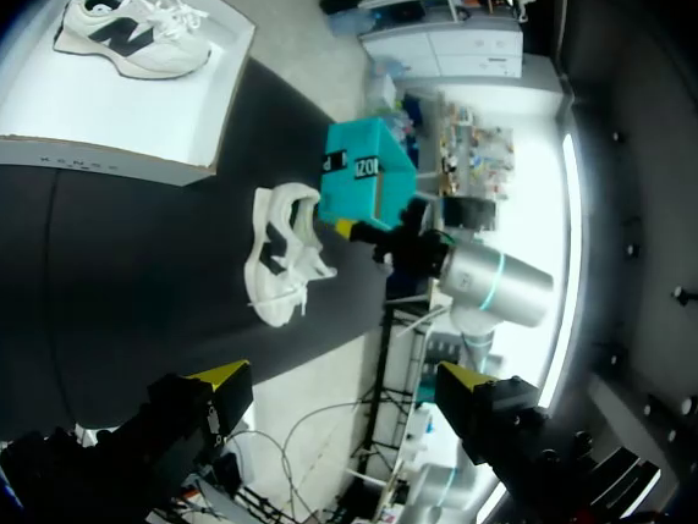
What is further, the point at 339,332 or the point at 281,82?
the point at 339,332

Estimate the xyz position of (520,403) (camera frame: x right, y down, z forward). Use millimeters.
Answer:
(60, 49, 66)

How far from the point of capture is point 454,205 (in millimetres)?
2701

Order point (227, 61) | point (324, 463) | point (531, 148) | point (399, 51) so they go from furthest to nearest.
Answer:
point (531, 148) → point (324, 463) → point (399, 51) → point (227, 61)

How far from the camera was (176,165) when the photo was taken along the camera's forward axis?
0.244 meters

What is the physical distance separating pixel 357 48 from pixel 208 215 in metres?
2.970

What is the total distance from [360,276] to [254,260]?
0.521 m

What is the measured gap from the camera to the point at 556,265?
8.186ft

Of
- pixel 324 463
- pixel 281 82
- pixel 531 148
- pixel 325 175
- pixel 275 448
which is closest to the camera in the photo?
pixel 281 82

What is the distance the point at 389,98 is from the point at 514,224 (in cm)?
215.7

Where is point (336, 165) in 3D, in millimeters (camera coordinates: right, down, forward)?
(-32, -253, 643)

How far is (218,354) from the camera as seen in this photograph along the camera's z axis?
420 mm

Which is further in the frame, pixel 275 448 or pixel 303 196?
pixel 275 448

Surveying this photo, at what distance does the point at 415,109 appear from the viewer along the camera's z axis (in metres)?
2.852

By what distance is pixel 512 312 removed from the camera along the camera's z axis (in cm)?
32.1

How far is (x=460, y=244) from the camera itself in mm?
352

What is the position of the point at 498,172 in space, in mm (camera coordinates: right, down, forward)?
(1968, -1190, 2861)

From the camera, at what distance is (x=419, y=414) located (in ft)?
9.488

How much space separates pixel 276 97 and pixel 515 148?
3.541 meters

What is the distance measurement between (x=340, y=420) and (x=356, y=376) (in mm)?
591

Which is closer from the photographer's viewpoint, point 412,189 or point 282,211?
point 282,211

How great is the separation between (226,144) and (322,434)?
9.152ft

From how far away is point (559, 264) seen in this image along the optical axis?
248.0 centimetres
